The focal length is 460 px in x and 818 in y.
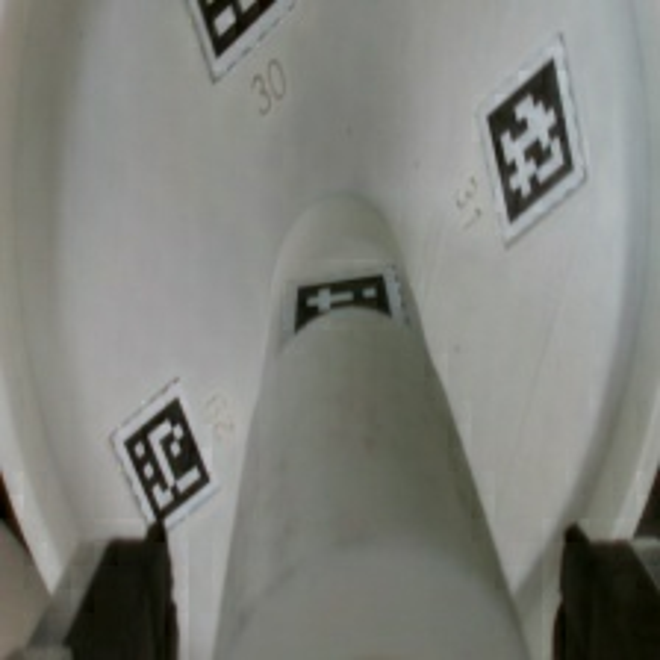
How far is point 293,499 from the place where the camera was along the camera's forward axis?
0.059 m

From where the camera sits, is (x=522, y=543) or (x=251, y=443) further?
(x=522, y=543)

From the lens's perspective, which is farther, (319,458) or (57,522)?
(57,522)

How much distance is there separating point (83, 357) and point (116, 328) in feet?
0.039

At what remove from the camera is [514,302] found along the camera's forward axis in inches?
5.73

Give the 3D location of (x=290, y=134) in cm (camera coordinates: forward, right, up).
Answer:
(13.3, -1.3, 3.1)

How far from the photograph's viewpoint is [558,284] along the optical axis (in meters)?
0.145

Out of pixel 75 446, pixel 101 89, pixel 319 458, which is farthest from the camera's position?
pixel 75 446

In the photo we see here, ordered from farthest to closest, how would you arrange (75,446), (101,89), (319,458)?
(75,446)
(101,89)
(319,458)

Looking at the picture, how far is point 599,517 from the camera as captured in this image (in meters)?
0.155

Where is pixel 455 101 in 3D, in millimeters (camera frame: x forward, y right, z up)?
(133, 34, 36)

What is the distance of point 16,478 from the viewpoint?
13.7 centimetres

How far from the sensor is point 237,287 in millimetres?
142

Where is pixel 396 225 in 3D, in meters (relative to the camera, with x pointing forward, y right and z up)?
(0.140, 0.019, 0.017)

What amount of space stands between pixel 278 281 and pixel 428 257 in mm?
46

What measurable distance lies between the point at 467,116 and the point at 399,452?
8.9 centimetres

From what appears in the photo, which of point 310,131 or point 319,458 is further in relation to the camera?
point 310,131

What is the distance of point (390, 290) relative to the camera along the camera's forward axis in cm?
10.4

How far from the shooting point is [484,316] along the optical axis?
5.76 inches

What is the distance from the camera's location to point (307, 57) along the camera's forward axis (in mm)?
129

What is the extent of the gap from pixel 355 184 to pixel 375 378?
0.070 m

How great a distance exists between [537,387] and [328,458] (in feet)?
0.369
